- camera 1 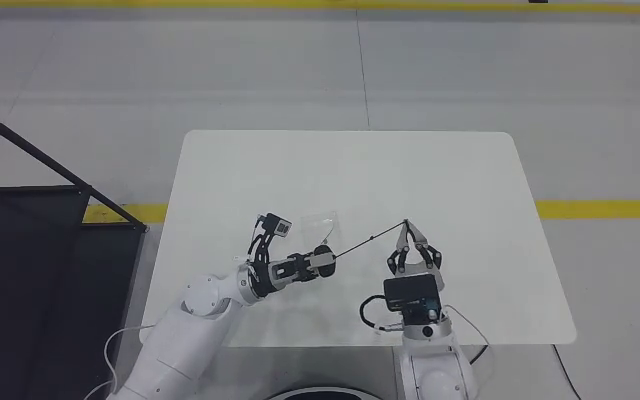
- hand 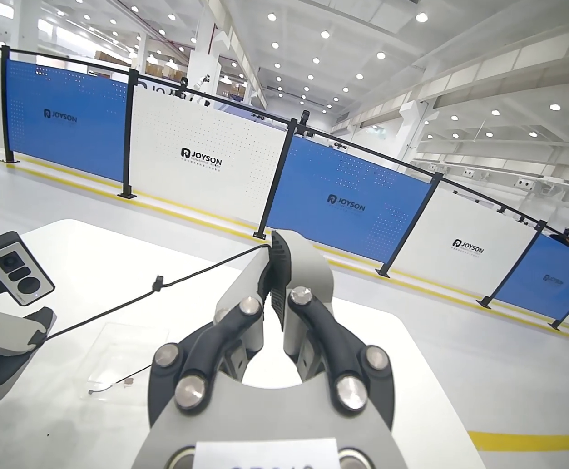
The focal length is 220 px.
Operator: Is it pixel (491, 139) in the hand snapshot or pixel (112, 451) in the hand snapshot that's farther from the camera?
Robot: Pixel (491, 139) in the hand snapshot
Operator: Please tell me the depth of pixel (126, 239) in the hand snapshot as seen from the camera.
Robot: 0.57 metres
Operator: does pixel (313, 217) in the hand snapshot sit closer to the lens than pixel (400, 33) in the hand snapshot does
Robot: Yes
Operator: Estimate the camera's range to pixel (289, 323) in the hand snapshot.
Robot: 0.08 metres
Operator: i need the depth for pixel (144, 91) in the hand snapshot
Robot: 1.81 metres
